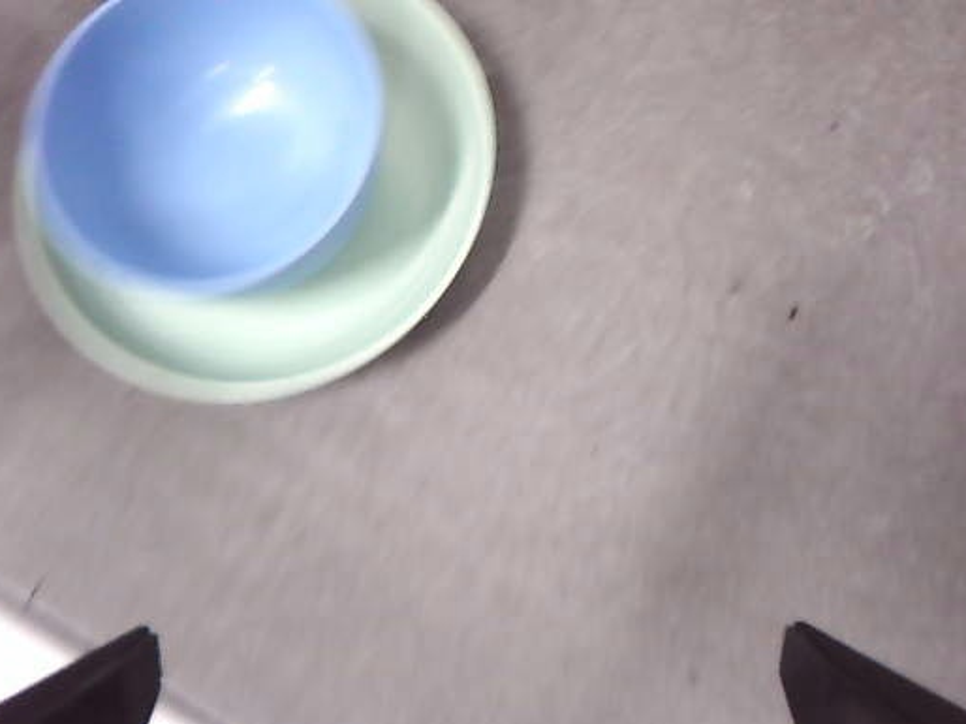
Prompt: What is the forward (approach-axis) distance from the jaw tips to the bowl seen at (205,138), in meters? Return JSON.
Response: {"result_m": 0.288}

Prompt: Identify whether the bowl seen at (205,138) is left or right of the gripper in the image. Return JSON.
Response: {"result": "left"}

